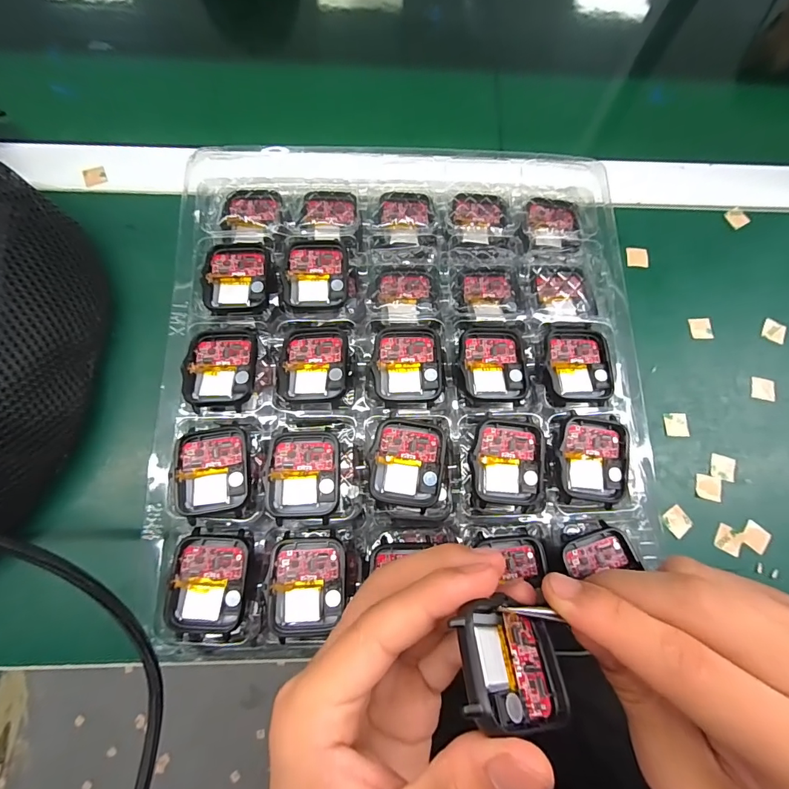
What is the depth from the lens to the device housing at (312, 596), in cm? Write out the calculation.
Edges: (307, 538), (307, 639)
Actual size parallel to the image plane ≈ 4.9 cm
Size in the image = 639 - 538 = 101 px
Focal length ≈ 410 px
Distance from the camera = focal length × actual size / size in the image = 410 × 4.9 / 101 = 19.9 cm
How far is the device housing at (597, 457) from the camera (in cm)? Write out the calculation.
Edges: (593, 418), (593, 502)
Actual size parallel to the image plane ≈ 4.5 cm
Size in the image = 502 - 418 = 84 px
Distance from the camera = focal length × actual size / size in the image = 410 × 4.5 / 84 = 22.0 cm
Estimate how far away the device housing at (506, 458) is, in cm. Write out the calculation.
Edges: (504, 423), (504, 504)
Actual size parallel to the image plane ≈ 4.3 cm
Size in the image = 504 - 423 = 81 px
Distance from the camera = focal length × actual size / size in the image = 410 × 4.3 / 81 = 21.8 cm
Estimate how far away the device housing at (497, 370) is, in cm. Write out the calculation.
Edges: (493, 330), (493, 402)
Actual size parallel to the image plane ≈ 4.1 cm
Size in the image = 402 - 330 = 72 px
Distance from the camera = focal length × actual size / size in the image = 410 × 4.1 / 72 = 23.3 cm
